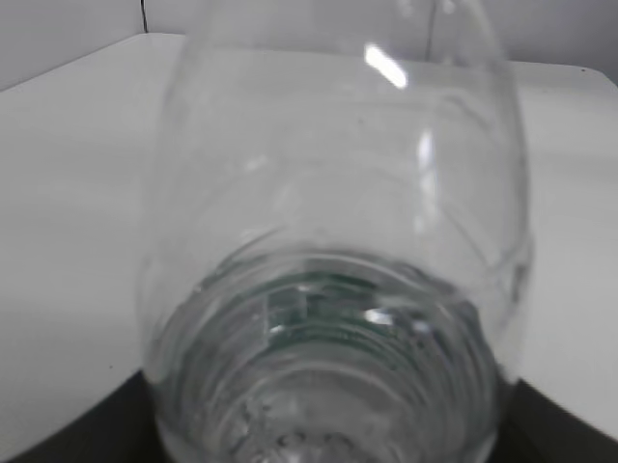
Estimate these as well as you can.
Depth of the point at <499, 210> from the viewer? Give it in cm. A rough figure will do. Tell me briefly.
Approximately 28 centimeters.
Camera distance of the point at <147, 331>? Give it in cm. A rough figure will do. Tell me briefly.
Maybe 19 centimeters.
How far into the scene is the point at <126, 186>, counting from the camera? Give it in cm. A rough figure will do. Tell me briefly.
Estimated at 28 centimeters.
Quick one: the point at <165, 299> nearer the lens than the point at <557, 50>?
Yes.
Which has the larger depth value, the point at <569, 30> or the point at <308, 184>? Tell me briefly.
My answer is the point at <569, 30>.
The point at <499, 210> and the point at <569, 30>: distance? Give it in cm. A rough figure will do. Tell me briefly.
Best guess: 38 centimeters.
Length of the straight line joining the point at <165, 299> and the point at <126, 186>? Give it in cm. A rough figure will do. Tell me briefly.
Close to 10 centimeters.
